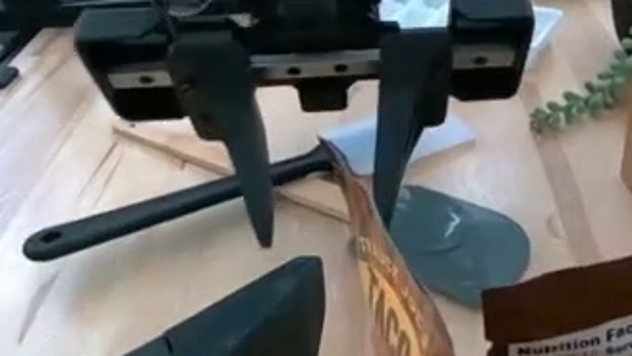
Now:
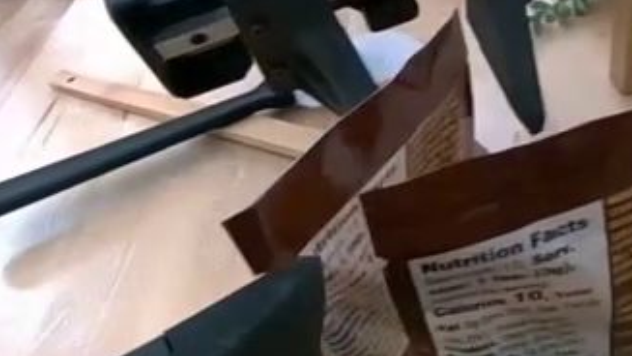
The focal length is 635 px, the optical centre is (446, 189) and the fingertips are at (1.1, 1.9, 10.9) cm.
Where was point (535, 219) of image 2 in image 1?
[612, 318]
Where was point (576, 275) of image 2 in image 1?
out of view
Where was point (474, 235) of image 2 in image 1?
[564, 327]
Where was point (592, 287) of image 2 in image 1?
out of view
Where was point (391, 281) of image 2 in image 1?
out of view
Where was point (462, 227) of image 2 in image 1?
[556, 321]
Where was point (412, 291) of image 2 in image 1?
out of view
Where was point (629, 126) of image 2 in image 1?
out of view
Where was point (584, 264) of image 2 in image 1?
out of view
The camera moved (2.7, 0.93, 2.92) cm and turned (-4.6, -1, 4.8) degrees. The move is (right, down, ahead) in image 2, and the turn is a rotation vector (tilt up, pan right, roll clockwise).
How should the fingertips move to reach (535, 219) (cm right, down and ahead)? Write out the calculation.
In image 1: (612, 318)
Lens distortion: small
Without the rotation = (612, 318) rotated by (4.6, 1, -4.8) degrees = (630, 252)
Disparity in x = 630 − 535 = 95 px
Pixels from centre = 630 − 446 = 184 px
Depth = (focal length × move right − pixels from centre × move ahead) ÷ disparity = (635 × 2.7 − 184 × 2.92) ÷ 95 = (1714.5 − 537.28) ÷ 95 = 1177.22 ÷ 95 = 12.4 cm
Right of the camera = (x − centre x) × depth ÷ focal length = (535 − 446) × 12.4 ÷ 635 = 1.7 cm
Down from the camera = (y − centre y) × depth ÷ focal length = (219 − 189) × 12.4 ÷ 635 = 0.6 cm
Offset = (right, down, depth) − fingertips = (1.7, 0.6, 12.4) − (1.1, 1.9, 10.9) = (0.6, -1.3, 1.5) cm
Between the fingers? no
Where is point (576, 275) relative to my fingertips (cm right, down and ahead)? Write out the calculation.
In image 1: out of view, so can't triangulate
Depth by eye ≈ 13.2 cm
Right of the camera = (x − centre x) × depth ÷ focal length = (576 − 446) × 13.2 ÷ 635 = 2.7 cm
Down from the camera = (y − centre y) × depth ÷ focal length = (275 − 189) × 13.2 ÷ 635 = 1.8 cm
Offset = (right, down, depth) − fingertips = (2.7, 1.8, 13.2) − (1.1, 1.9, 10.9) = (1.6, -0.1, 2.3) cm
Between the fingers? no
